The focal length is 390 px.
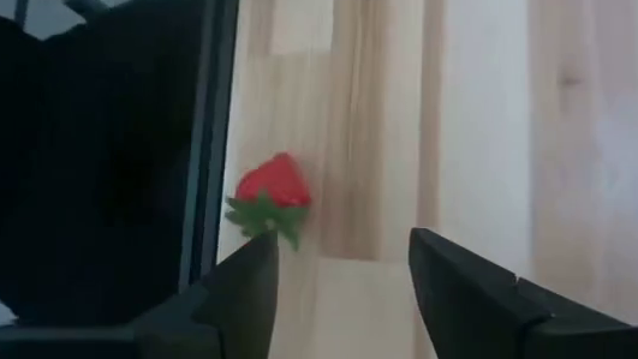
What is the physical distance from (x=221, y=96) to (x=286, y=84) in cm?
3.6

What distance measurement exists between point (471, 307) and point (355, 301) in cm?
10.2

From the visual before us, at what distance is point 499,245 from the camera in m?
0.158

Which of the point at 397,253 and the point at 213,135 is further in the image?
the point at 213,135

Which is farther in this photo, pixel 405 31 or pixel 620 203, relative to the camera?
pixel 405 31

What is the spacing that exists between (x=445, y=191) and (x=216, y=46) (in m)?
0.140

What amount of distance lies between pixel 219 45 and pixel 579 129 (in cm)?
17.4

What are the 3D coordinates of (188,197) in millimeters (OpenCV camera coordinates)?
(-68, 9, 201)

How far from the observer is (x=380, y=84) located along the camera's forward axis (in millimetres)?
180

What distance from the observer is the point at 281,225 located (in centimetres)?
16.2

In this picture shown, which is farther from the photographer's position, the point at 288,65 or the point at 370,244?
the point at 288,65

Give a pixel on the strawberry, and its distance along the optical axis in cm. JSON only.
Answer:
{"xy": [272, 199], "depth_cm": 15.8}

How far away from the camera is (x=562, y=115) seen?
15.7cm

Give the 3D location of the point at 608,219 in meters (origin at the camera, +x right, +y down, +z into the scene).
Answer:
(0.109, 0.015, 0.148)

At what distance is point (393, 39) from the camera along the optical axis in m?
0.181

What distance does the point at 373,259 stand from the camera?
0.562 feet

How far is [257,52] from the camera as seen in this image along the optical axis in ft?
0.661

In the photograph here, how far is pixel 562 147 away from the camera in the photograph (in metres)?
0.155
